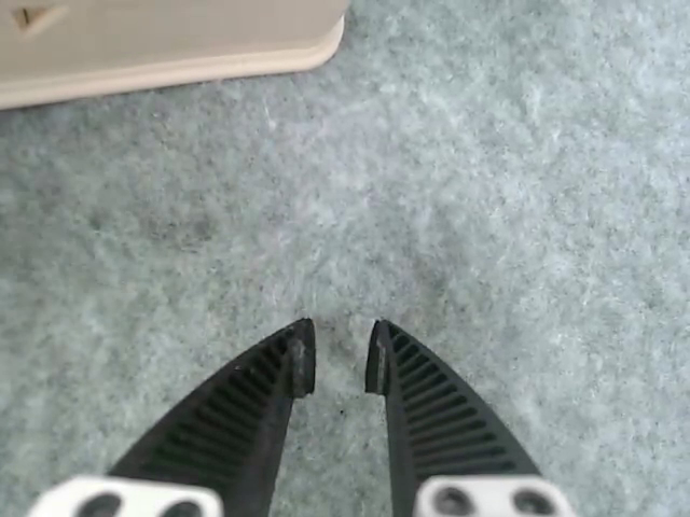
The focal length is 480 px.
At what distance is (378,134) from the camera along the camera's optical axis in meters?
0.160

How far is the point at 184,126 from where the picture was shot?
0.140 meters

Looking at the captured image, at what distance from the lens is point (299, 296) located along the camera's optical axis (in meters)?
0.145

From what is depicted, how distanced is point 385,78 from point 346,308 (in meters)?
0.079

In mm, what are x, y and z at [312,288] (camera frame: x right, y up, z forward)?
(-13, -8, 147)

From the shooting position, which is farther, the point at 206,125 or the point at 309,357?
the point at 206,125

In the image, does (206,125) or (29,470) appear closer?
(29,470)

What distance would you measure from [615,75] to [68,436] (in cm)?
23.0

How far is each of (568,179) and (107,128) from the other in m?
0.158

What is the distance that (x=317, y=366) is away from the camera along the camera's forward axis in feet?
0.476

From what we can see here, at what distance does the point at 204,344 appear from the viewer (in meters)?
0.135

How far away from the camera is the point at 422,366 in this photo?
0.385ft

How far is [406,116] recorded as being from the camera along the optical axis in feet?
0.541

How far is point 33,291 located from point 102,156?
1.54 inches

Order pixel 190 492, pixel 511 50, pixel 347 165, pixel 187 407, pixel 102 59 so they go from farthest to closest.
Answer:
pixel 511 50 → pixel 347 165 → pixel 102 59 → pixel 187 407 → pixel 190 492

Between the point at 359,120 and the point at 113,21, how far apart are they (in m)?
0.079

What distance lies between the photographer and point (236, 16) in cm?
10.8

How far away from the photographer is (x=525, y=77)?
0.185 metres

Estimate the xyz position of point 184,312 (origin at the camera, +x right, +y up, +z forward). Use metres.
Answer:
(-0.047, -0.015, 0.135)

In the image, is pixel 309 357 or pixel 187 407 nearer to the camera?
pixel 187 407

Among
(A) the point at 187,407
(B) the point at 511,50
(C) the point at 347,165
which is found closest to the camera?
(A) the point at 187,407

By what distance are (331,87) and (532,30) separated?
0.294ft

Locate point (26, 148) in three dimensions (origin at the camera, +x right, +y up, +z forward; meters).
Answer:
(-0.085, 0.029, 0.126)
